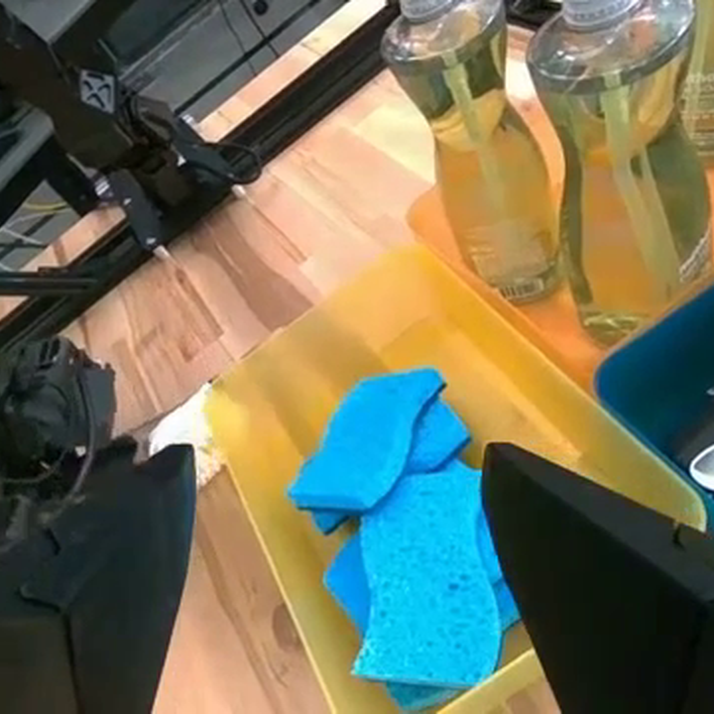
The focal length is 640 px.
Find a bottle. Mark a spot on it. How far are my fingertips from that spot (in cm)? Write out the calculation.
Where the fingertips would meet: pixel (346, 467), depth ≈ 10.9 cm
Bottle: pixel (607, 52), depth ≈ 24.9 cm
Ahead = object depth - fingertip depth = 24.9 - 10.9 = 14.0 cm
Right of the fingertips ≈ 11.6 cm
Down from the fingertips ≈ -13.8 cm
Total distance = √(ahead² + right² + down²) = √(14.0² + 11.6² + (-13.8)²) = 22.8 cm
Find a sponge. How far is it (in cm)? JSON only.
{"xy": [348, 475], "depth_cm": 36.3}
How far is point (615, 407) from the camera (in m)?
0.32
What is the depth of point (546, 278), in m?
0.42
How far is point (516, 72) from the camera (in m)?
0.59
